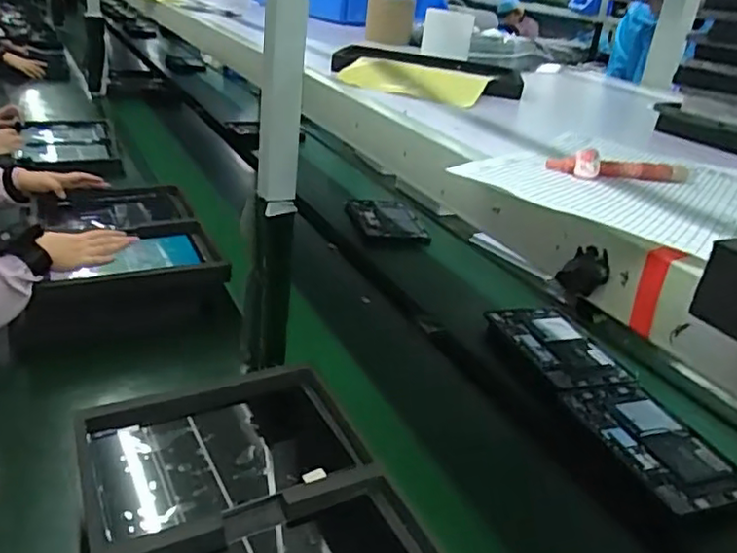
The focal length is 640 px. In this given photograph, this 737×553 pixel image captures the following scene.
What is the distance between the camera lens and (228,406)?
792mm

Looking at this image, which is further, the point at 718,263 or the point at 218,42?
the point at 218,42

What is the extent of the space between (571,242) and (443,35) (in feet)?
2.817

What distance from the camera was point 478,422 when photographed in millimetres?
1009

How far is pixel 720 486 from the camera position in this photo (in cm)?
88.7

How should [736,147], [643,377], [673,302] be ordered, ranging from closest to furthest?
[673,302] → [736,147] → [643,377]

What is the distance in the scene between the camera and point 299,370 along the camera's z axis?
2.745 ft

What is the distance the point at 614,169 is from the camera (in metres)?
0.523

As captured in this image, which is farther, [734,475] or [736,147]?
[734,475]

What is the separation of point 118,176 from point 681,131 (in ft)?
5.043

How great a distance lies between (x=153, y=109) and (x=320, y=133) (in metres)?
0.768

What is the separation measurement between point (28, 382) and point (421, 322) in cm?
68.0

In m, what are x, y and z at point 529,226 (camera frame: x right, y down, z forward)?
(0.110, -0.034, 0.435)

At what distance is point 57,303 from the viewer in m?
1.019

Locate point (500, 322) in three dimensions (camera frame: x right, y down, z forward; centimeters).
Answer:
(25.7, 9.0, 123.3)

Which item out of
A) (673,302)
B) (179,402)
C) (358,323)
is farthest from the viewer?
(358,323)

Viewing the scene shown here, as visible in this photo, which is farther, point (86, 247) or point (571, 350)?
point (571, 350)

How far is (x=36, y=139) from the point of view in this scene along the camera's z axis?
6.852 ft

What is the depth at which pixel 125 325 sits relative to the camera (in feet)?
3.524

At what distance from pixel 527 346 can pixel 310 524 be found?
599 mm

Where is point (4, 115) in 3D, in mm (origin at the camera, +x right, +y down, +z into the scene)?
(-1239, -548, 2167)

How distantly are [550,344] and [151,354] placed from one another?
0.710 m

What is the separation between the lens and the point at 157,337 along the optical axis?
106.9 centimetres
